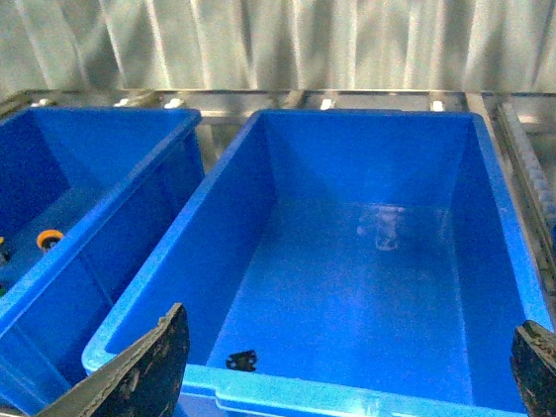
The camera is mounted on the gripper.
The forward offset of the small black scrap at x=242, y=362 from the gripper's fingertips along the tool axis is 26.8 cm.
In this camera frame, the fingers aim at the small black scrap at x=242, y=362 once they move down.
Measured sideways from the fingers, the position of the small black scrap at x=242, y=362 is 10.0 cm to the left.
